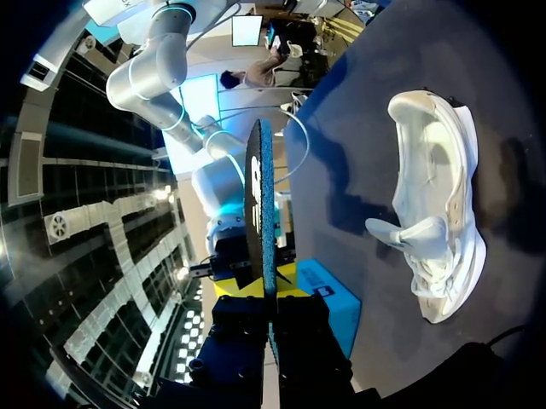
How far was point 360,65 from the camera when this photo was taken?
25.9cm

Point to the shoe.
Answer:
(431, 221)

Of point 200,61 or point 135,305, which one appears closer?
point 200,61

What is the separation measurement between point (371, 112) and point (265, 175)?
13.32 inches

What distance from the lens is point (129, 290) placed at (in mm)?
3317

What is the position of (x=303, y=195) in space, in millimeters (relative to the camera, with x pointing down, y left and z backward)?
(-60, -143, -806)

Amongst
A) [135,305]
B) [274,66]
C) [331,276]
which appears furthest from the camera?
[135,305]

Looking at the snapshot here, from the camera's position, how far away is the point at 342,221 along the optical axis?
1.590 feet

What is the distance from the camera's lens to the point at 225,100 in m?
1.650

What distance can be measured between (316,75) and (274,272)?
2224mm

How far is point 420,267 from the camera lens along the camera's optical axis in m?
0.136

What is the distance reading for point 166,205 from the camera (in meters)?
5.838

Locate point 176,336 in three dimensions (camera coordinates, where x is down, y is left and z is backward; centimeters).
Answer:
(421.6, 313.3, -418.6)

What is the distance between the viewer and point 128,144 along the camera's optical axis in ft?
11.708

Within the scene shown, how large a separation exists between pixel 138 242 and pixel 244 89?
4.931 metres

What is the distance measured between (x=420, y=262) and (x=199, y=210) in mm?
2447

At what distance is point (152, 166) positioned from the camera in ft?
16.507

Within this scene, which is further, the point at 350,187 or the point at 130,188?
the point at 130,188
